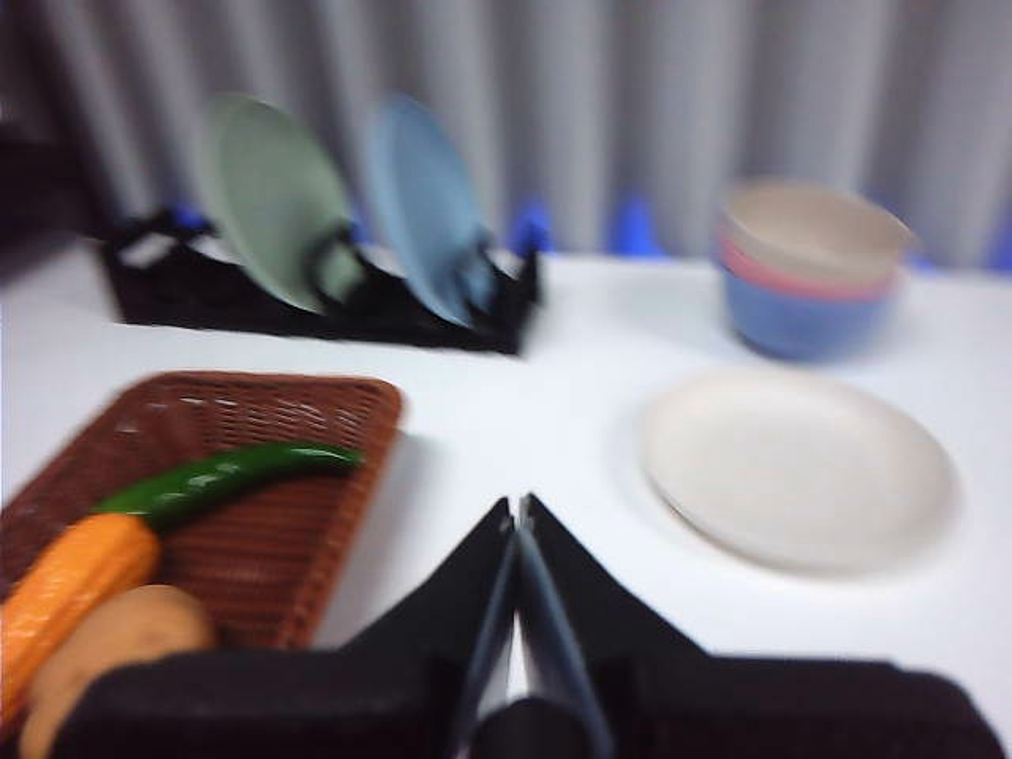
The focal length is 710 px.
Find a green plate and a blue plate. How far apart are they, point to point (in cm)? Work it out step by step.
Green plate: pixel (272, 182), depth ≈ 66.5 cm
Blue plate: pixel (422, 193), depth ≈ 65.3 cm
Gap in the image plane ≈ 14.1 cm
Depth gap = 66.5 - 65.3 = 1.2 cm
Straight-line distance = sqrt(gap in the image plane^2 + depth gap^2) = sqrt(14.1^2 + 1.2^2) = 14.2 cm
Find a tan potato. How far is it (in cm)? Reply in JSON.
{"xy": [149, 623], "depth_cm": 31.1}
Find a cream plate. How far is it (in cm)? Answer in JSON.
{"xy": [802, 473], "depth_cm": 49.2}
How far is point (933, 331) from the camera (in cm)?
66.7
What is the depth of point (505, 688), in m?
0.114
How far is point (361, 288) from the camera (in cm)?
69.4
